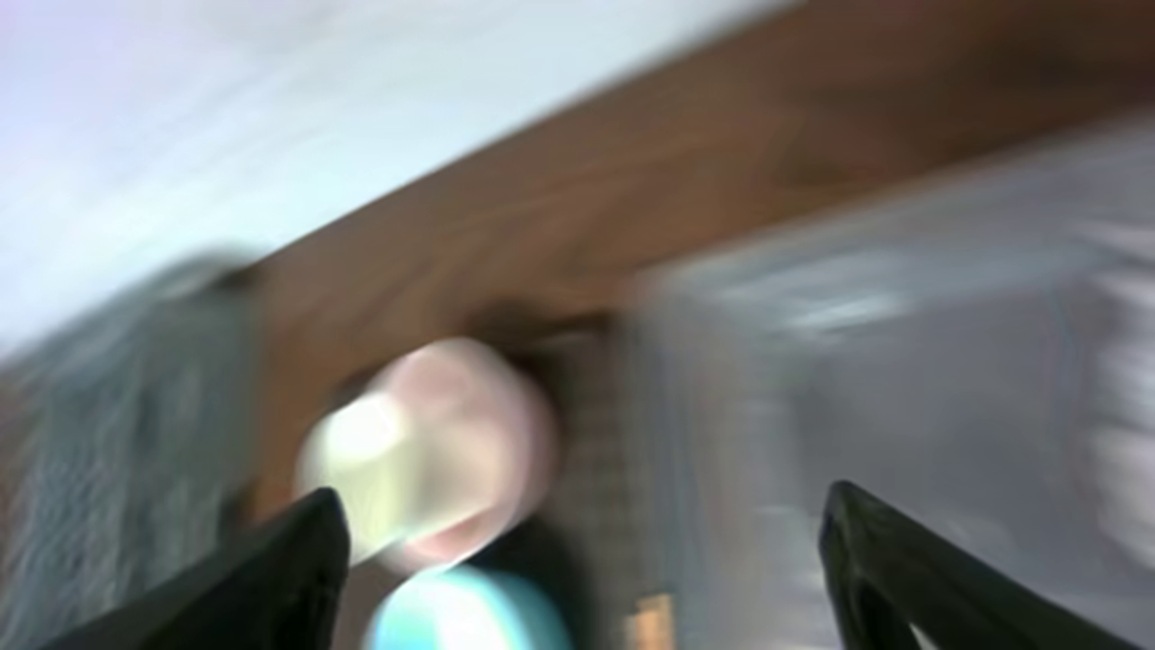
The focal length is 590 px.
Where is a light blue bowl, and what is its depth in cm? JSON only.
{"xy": [462, 607], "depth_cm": 31.1}
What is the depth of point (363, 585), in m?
0.409
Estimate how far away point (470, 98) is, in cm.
36.0
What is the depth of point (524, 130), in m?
0.389
